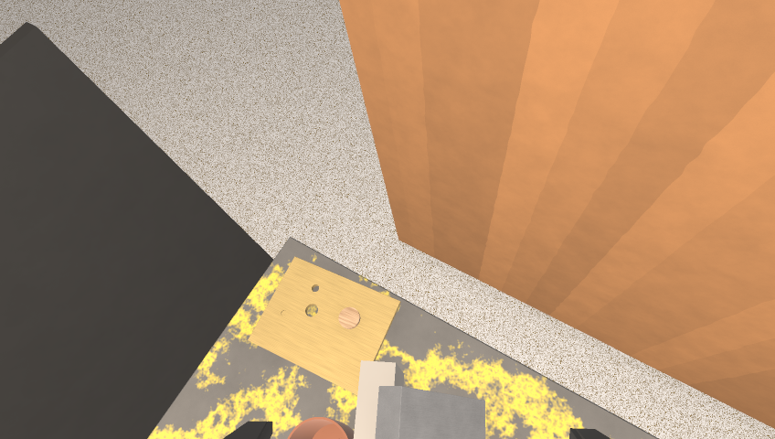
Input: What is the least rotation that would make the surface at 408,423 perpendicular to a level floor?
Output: about 35 deg
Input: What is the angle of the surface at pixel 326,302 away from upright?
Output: about 90 deg
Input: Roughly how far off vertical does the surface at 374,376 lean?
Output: about 90 deg
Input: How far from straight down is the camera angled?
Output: about 26 deg
